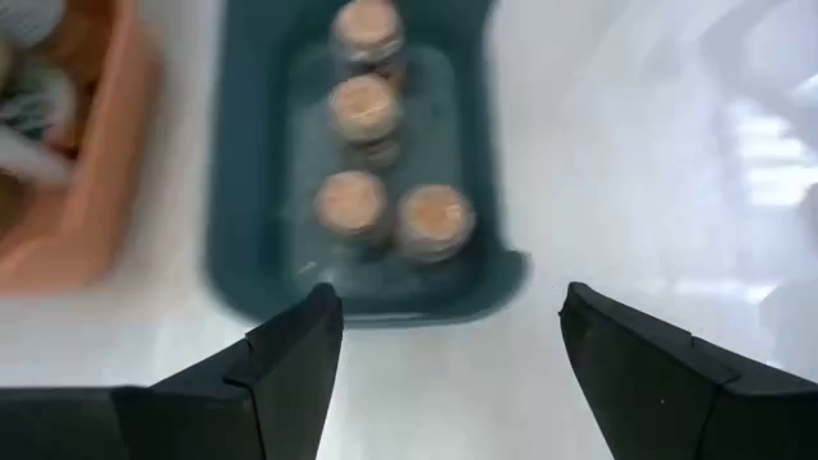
In the gripper's forward direction, the gap from the tips to the blue bin located at (x=256, y=166) measures 113 mm.
In the wrist camera view, aligning the jaws with the blue bin located at (x=256, y=166) takes a move of 91 mm left and 16 mm up.
